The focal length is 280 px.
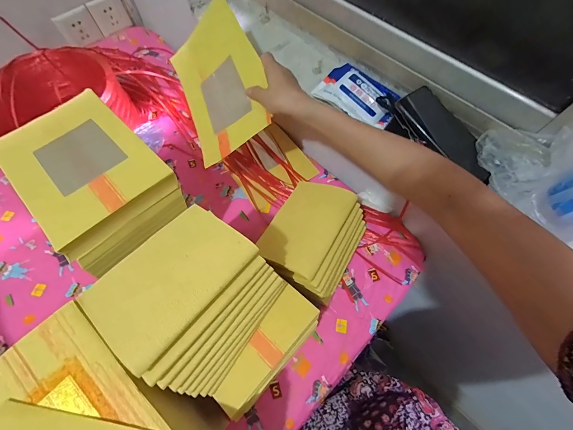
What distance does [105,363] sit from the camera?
292 mm

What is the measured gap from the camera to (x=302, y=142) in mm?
625

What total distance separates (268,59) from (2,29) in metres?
0.678

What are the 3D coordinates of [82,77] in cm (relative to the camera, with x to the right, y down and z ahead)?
(-44.6, -29.9, 60.5)

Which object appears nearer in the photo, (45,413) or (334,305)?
(45,413)

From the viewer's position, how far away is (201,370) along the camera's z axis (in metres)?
0.306

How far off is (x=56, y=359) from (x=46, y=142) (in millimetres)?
295

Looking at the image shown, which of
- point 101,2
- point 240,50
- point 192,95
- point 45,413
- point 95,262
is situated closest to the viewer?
point 45,413

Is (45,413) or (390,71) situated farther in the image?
(390,71)

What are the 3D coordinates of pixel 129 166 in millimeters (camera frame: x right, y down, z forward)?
(-212, -65, 375)

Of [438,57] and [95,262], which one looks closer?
[95,262]

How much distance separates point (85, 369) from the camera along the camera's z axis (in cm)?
29.1

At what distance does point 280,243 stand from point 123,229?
0.217 meters

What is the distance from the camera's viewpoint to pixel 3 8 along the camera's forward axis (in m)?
0.616

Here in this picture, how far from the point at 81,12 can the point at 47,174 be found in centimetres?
58.9

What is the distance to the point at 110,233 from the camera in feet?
1.178

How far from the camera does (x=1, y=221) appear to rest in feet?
1.762

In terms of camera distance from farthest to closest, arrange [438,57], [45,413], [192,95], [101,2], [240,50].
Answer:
[101,2]
[192,95]
[240,50]
[438,57]
[45,413]

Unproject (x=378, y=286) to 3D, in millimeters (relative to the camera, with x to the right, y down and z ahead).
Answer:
(163, 127, 491)

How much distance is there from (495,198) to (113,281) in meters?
0.412

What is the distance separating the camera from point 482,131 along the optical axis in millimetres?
427

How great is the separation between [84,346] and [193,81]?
17.64 inches

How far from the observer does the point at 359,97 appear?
0.475 metres
